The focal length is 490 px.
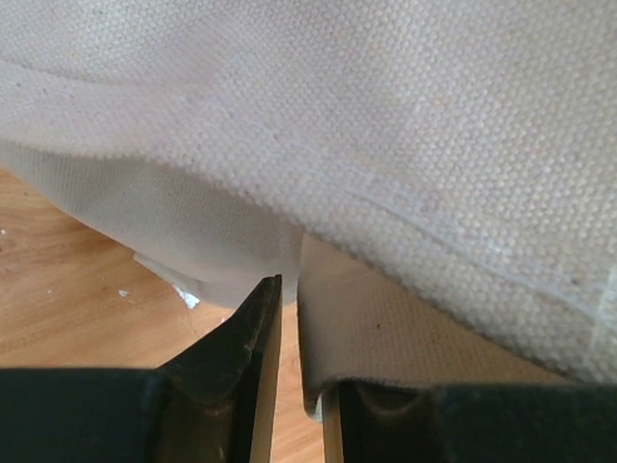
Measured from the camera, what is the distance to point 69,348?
198 mm

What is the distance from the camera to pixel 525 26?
3.08 inches

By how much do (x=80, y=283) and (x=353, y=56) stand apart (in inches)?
6.27

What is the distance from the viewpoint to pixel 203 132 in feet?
0.27

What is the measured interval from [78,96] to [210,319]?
14.5 centimetres

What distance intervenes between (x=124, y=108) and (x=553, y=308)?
81mm

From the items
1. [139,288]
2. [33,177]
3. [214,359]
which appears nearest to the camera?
[214,359]

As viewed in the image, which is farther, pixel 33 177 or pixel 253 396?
pixel 33 177

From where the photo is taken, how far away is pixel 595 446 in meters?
0.03

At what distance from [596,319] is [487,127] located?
3.2 centimetres

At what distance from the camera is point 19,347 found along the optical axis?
189 mm

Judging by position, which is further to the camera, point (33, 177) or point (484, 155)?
point (33, 177)

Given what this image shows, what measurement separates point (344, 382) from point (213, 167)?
0.135ft

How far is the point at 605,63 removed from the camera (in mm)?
72

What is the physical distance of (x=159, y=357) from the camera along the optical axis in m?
0.22

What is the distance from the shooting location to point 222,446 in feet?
0.17

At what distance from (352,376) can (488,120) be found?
1.80 inches

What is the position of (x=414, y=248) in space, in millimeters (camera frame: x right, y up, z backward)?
(16, -2, -72)

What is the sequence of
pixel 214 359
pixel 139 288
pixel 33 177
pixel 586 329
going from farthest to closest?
pixel 139 288 → pixel 33 177 → pixel 214 359 → pixel 586 329

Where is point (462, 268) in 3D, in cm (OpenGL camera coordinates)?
(2.2, -0.5, -7.0)

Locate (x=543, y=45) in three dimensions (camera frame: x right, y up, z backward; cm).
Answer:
(3.7, 2.9, -7.6)

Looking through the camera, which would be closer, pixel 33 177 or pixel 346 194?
pixel 346 194

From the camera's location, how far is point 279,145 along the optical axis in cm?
8.1
